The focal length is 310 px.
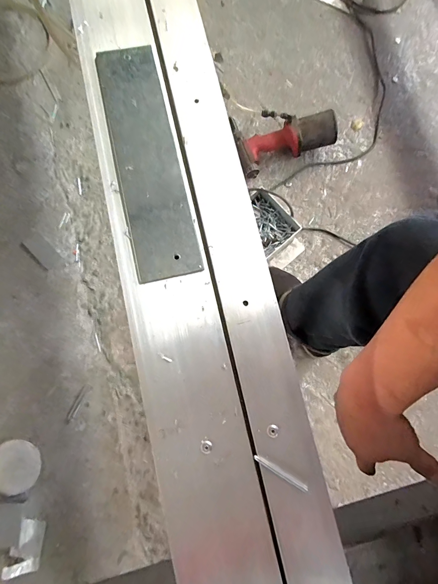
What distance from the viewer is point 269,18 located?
1.058 meters

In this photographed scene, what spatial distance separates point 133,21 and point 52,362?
74.9 centimetres

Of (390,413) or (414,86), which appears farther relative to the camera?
(414,86)

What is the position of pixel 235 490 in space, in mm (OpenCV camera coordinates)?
(14, 165, 256)

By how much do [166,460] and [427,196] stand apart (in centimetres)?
101.3

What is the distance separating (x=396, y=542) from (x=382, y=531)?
0.016 meters

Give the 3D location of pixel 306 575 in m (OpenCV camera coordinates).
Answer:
(0.071, 0.230, 0.250)

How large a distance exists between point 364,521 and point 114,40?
2.063 ft

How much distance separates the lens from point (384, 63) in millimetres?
997

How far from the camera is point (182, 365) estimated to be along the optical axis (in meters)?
0.271

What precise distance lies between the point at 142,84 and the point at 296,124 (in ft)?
2.102

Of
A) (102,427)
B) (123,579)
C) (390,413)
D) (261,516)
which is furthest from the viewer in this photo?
(102,427)

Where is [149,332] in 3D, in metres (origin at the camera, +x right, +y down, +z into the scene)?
(-0.062, 0.036, 0.274)

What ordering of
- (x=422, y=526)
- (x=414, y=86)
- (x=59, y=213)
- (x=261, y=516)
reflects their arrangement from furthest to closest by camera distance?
(x=414, y=86) > (x=59, y=213) > (x=422, y=526) > (x=261, y=516)

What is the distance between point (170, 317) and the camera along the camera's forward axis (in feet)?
0.915

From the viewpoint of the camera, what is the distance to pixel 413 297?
0.282 meters

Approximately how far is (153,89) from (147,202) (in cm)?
12.6

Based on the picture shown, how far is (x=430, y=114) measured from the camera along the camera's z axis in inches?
37.96

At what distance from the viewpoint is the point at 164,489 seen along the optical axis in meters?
0.256

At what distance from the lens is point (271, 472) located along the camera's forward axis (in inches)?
10.17

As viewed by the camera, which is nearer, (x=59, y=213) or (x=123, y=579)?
(x=123, y=579)

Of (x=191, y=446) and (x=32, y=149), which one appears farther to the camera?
(x=32, y=149)

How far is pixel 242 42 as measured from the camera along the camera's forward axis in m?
1.022
